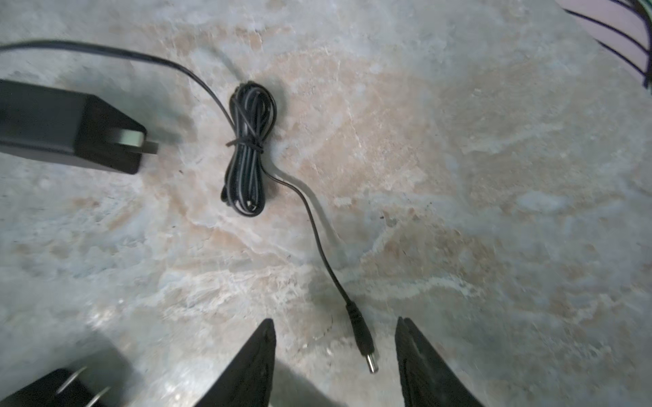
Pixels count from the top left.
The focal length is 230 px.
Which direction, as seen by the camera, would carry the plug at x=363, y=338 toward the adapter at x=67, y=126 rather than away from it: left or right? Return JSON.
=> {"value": "left"}
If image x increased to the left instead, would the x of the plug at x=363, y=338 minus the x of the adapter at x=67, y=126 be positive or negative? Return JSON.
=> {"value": "negative"}
